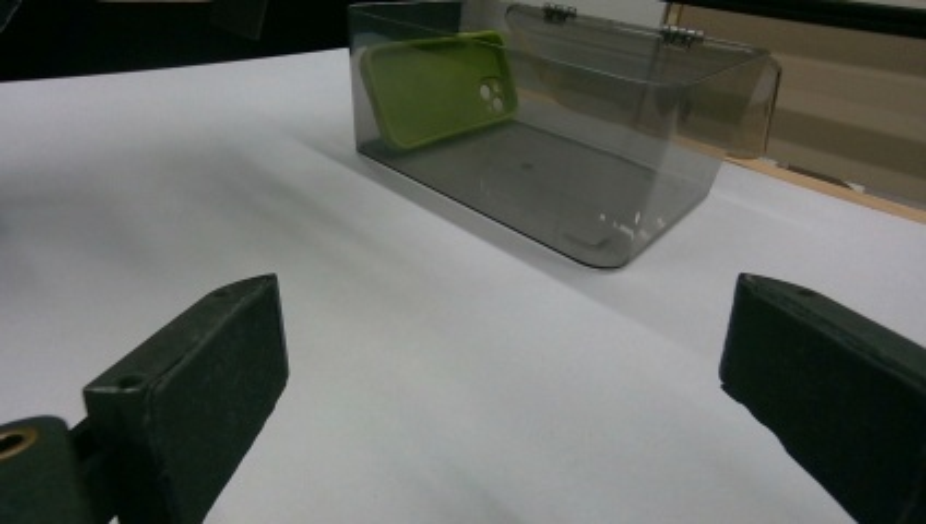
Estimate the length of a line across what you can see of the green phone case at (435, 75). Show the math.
Actual span ≈ 5.6 cm
Edges: (426, 40), (453, 136)
Span in pixels = √((453 - 426)² + (136 - 40)²) = 100 px
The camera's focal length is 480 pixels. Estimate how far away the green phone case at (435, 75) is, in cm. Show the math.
Depth = focal length · actual span / span in pixels = 480 · 5.6 / 100 = 26.9 cm
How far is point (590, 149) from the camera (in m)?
0.227
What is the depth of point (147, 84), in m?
0.465
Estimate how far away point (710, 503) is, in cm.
15.4
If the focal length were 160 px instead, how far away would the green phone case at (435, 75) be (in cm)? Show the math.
Depth = focal length · actual span / span in pixels = 160 · 5.6 / 100 = 9.0 cm
